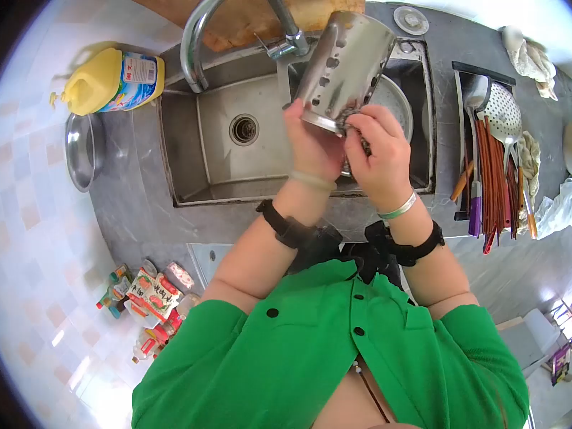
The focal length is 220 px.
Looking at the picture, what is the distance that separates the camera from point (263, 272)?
293 millimetres

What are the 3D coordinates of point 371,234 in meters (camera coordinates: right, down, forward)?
(0.128, 0.031, 0.315)

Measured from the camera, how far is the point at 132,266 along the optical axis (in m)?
0.820

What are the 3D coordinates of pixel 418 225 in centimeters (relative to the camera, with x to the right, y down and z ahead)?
(16.9, 1.4, 24.5)

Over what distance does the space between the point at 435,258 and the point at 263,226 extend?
0.786 feet

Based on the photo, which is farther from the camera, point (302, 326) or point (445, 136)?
point (445, 136)

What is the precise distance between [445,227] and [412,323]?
0.398 meters

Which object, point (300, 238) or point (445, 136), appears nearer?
point (300, 238)

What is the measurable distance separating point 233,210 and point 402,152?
0.464 metres

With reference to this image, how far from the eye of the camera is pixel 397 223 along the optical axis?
0.258 m

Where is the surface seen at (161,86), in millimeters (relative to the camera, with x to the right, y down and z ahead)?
(-356, -350, 462)

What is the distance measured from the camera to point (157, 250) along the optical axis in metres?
0.716

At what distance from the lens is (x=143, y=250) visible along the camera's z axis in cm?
74.7

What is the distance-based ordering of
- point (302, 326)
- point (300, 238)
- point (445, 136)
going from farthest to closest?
point (445, 136)
point (300, 238)
point (302, 326)

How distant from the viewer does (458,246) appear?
1249 mm

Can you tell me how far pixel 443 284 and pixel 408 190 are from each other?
0.510 feet

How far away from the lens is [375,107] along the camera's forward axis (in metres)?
0.206

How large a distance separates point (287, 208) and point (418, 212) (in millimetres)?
171

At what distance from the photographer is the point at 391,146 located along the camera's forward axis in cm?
19.5

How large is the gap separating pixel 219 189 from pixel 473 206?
0.789 meters

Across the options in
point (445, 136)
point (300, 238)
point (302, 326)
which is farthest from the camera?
point (445, 136)

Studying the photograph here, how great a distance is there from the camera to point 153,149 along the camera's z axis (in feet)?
1.857
